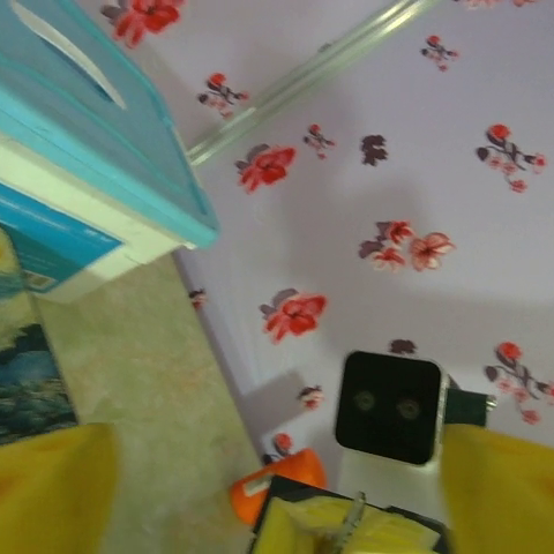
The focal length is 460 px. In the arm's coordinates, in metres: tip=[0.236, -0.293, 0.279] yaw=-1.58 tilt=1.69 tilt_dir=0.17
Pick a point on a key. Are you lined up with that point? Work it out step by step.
Key: at (346, 522)
Spot straight below the gripper: left of the image
Error right in the image: about 0.050 m
Error up in the image: about 0.019 m
Image right, in the arm's axes = (cos(yaw), sin(yaw)) = (cos(-1.58), sin(-1.58)) = (-0.009, -1.000)
Image up, in the arm's axes = (-sin(yaw), cos(yaw)) = (1.000, -0.009)
Move = error right * image right + error up * image up = 0.050 * (-0.009, -1.000) + 0.019 * (1.000, -0.009) = (0.019, -0.050) m
Goal = tip + move = (0.236, -0.293) + (0.019, -0.050) = (0.255, -0.343) m
Length of the move = sqrt(0.019^2 + (-0.050)^2) = 0.053 m
Lined up (within 0.02 m)? 0.053 >= 0.02, so no
